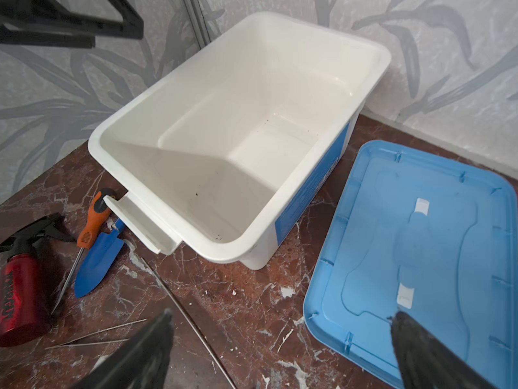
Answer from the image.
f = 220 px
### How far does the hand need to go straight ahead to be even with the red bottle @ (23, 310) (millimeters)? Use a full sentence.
Measured along the approach axis, the fingertips are short of the red bottle @ (23, 310) by 139 mm.

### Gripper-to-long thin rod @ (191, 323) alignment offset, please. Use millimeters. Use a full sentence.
The planar move that aligns the end effector with the long thin rod @ (191, 323) is 120 mm to the left and 198 mm down.

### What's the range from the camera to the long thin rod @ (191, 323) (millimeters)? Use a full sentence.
The z-distance from the camera to the long thin rod @ (191, 323) is 305 mm.

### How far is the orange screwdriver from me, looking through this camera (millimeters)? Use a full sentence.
The orange screwdriver has a depth from the camera of 378 mm.

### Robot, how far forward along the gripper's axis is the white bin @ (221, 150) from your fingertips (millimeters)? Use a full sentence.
The axial distance from the jaws to the white bin is 358 mm.

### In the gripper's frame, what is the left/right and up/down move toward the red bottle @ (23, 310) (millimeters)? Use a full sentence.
The alignment correction needed for the red bottle @ (23, 310) in the gripper's own frame is 340 mm to the left and 171 mm down.

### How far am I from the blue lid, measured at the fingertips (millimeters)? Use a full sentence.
The blue lid sits 312 mm from the gripper's fingertips.

